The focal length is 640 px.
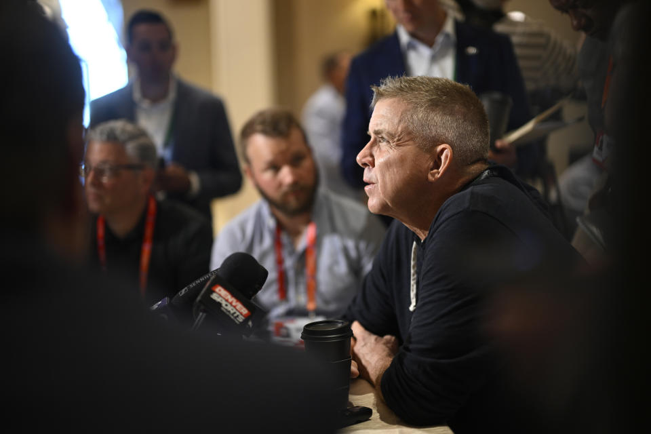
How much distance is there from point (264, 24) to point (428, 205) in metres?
4.75

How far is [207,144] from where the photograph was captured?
11.2 feet

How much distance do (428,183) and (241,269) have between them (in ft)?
1.61

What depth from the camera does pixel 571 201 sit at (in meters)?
1.98

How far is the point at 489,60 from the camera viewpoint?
7.61 ft

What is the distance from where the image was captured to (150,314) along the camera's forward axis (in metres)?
0.81

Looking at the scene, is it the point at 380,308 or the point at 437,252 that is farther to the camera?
the point at 380,308

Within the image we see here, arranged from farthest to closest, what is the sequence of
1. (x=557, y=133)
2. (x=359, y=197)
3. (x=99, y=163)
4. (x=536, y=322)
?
(x=359, y=197), (x=99, y=163), (x=557, y=133), (x=536, y=322)

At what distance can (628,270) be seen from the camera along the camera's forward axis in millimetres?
789

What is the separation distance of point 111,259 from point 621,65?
2.15 m

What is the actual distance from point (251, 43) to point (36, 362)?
544cm

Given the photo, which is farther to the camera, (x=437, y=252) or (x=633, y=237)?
(x=437, y=252)

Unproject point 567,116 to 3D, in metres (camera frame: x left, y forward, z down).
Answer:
(-0.76, 2.01, -0.32)

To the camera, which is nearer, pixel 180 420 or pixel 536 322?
pixel 180 420

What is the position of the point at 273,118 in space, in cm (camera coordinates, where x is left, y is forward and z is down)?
(23, 285, -44)

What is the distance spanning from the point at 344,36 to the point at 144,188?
14.2 feet

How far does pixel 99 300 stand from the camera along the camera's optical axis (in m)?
0.76

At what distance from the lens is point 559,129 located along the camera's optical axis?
2.07 m

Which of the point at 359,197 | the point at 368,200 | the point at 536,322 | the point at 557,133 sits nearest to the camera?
the point at 536,322

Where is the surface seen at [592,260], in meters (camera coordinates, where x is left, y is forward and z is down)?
(-0.55, 1.32, 0.09)

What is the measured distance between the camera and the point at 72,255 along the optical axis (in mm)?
805

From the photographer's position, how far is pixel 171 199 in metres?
3.21

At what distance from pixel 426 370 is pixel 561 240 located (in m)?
0.42
